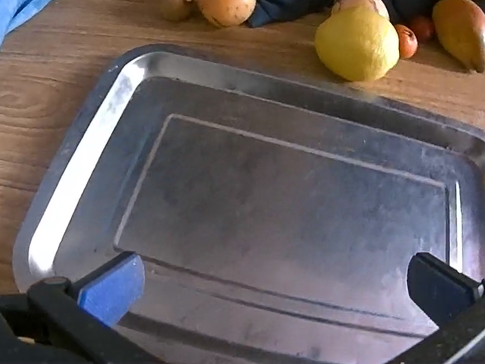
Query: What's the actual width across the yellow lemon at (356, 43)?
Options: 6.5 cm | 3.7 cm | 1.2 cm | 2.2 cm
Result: 6.5 cm
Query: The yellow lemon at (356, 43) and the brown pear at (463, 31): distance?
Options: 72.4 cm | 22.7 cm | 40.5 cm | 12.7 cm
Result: 12.7 cm
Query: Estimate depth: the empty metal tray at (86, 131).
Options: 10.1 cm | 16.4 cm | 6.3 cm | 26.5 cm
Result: 26.5 cm
